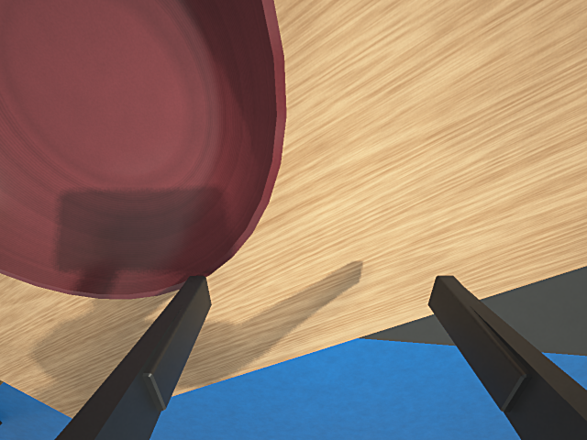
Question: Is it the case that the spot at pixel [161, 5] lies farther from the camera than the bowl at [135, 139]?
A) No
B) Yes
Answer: A

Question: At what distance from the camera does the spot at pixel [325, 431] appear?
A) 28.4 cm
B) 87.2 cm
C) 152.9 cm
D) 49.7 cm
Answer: C

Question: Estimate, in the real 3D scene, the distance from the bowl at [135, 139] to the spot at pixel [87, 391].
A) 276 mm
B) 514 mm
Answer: A

